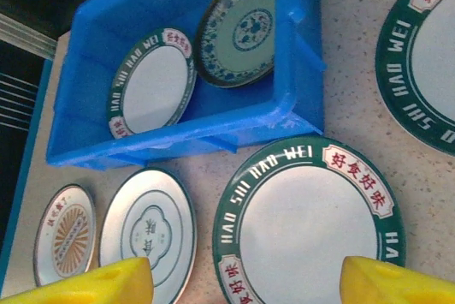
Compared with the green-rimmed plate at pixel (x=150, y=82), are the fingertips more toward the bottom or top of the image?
Bottom
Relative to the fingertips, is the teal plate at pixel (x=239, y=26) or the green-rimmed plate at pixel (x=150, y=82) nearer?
The teal plate
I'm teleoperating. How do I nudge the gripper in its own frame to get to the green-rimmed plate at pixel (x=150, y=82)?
Left: 13.3 cm, down: 5.4 cm, forward: 40.4 cm
